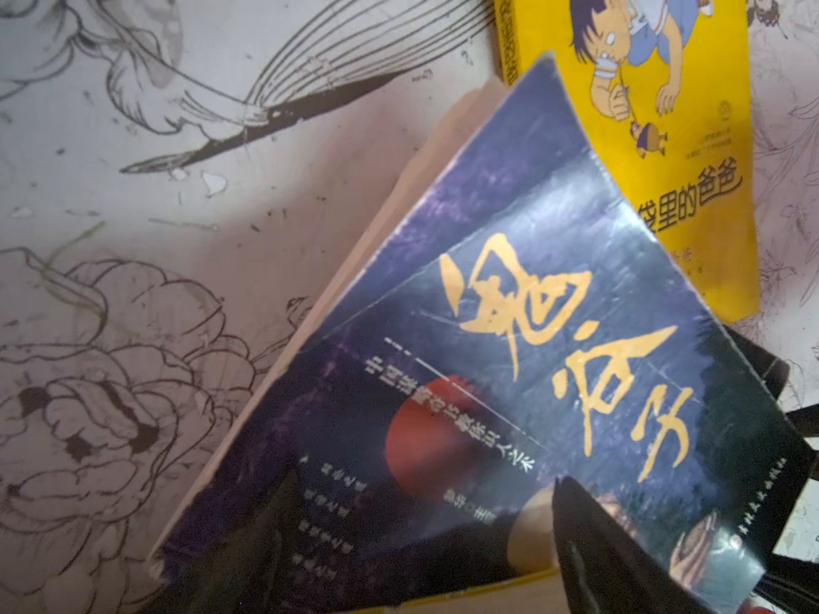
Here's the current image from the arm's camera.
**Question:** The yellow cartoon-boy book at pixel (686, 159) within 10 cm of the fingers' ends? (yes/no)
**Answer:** no

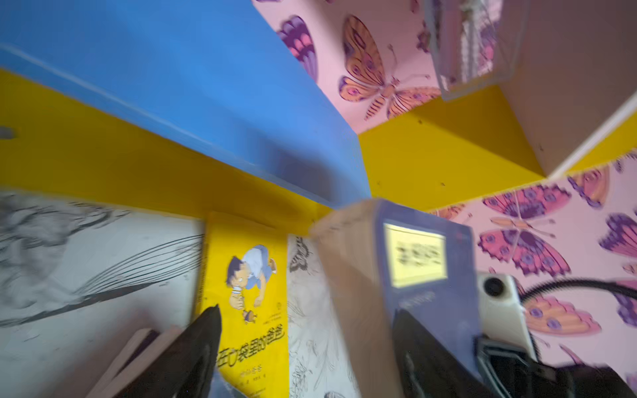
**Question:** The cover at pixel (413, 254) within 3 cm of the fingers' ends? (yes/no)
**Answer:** no

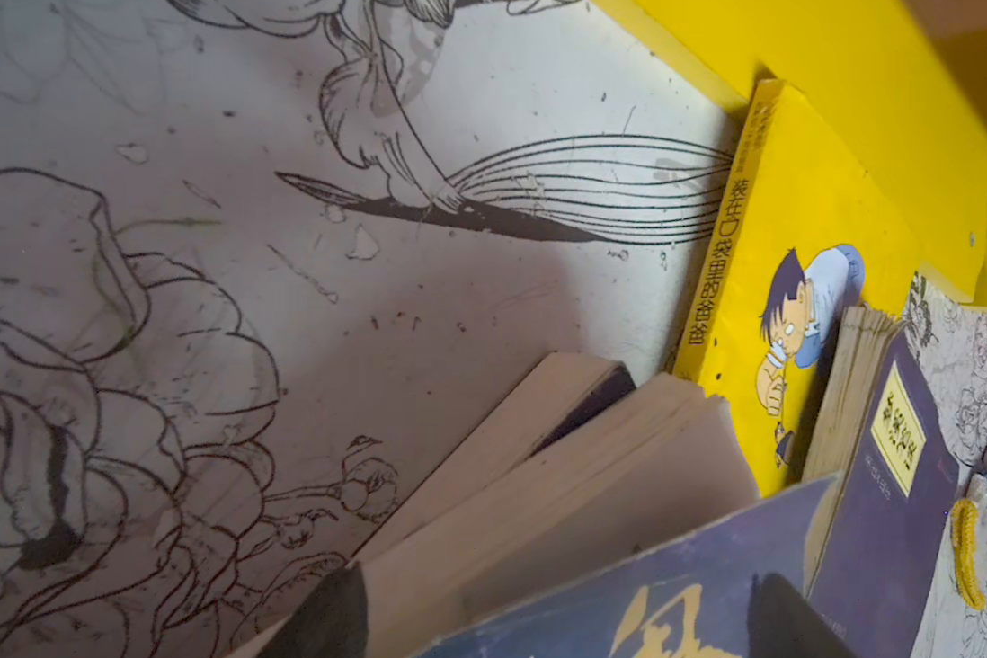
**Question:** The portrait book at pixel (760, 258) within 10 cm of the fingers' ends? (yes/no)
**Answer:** no

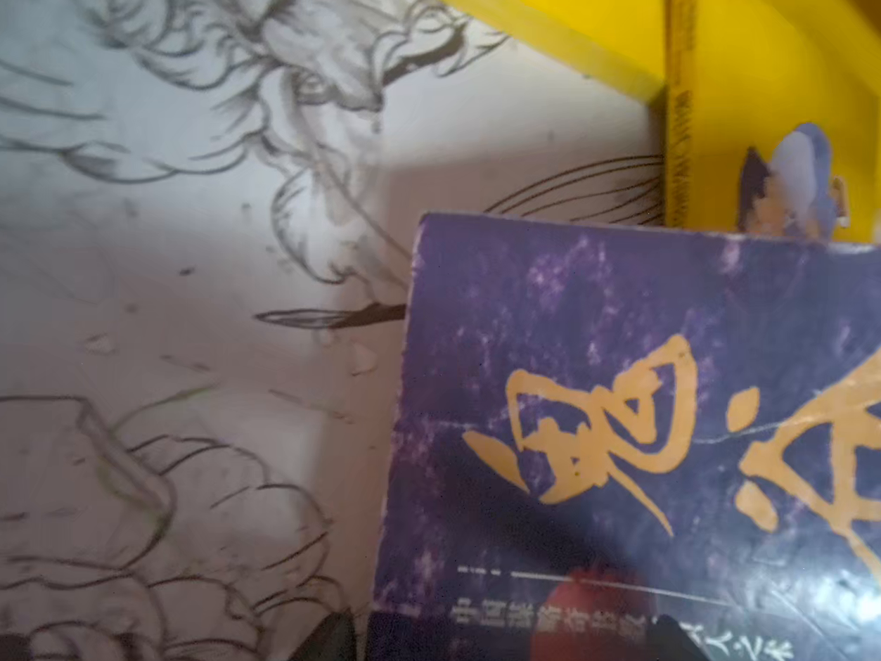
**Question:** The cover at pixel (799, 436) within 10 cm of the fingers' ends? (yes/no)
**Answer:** yes

